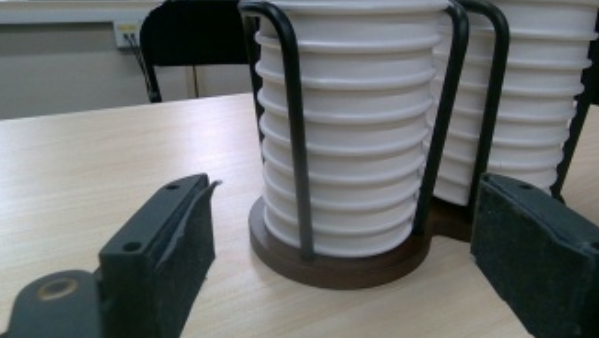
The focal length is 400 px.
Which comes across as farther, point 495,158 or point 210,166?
point 210,166

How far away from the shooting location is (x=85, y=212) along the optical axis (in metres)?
0.262

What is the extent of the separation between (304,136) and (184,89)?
1.445m

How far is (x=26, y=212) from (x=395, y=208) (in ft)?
0.774

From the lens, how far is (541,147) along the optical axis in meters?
0.213

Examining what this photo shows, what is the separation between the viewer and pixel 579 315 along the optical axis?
6.7 cm

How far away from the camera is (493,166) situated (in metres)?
0.217

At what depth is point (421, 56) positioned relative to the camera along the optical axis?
0.170 m

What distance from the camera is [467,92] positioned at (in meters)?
0.213

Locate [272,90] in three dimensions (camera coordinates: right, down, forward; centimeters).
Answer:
(-1.2, -3.6, 18.4)

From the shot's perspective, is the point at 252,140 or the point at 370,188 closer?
the point at 370,188

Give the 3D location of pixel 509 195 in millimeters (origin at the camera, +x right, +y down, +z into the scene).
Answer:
(47, 6, 87)

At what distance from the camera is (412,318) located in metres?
0.178

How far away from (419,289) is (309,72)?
11.8cm

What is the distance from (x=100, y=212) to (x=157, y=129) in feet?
0.541

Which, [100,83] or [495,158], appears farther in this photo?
[100,83]

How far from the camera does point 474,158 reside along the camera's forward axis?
0.220 metres

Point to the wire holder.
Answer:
(337,261)
